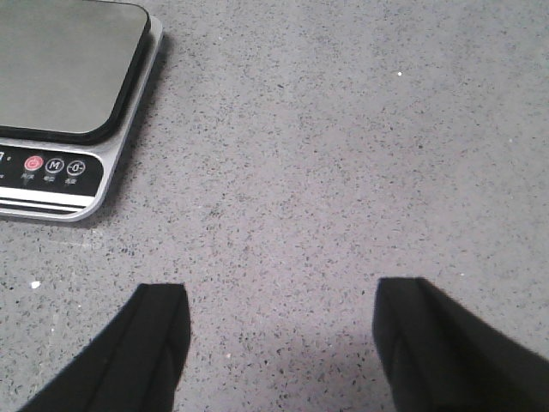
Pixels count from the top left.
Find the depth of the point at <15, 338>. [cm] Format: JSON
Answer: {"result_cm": 25.2}
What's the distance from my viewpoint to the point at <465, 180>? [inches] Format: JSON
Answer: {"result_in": 12.8}
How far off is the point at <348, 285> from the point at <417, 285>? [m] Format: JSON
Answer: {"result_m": 0.182}
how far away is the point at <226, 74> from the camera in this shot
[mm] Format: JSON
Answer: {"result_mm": 376}
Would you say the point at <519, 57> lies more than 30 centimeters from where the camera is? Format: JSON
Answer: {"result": true}
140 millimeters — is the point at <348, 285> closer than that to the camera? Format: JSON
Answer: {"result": false}
